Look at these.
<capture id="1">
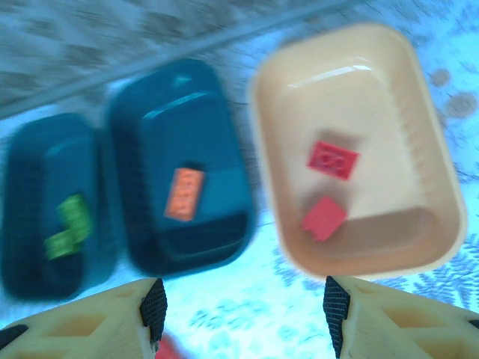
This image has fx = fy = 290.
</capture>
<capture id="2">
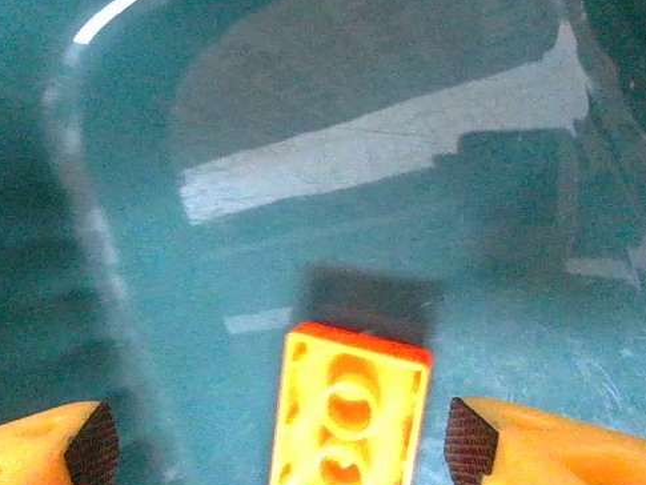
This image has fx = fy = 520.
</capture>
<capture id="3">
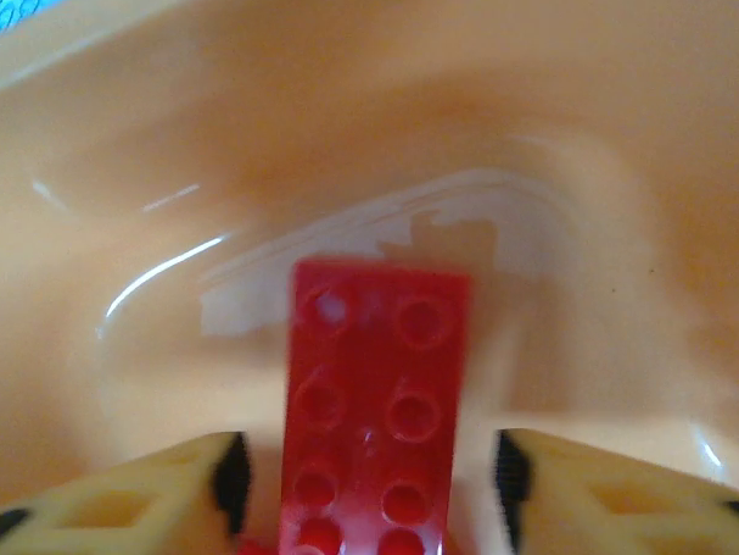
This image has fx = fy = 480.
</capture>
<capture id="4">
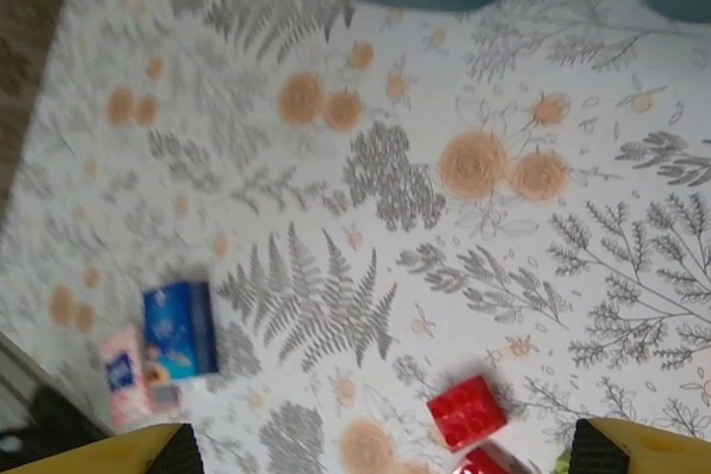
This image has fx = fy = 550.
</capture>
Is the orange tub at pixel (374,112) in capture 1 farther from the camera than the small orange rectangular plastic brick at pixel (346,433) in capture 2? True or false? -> true
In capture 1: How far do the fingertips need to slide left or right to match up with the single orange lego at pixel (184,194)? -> 7.3 cm to the left
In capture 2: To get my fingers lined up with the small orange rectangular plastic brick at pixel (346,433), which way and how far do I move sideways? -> 1.5 cm to the right
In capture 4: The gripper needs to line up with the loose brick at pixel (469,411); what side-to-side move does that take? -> 4.9 cm to the right
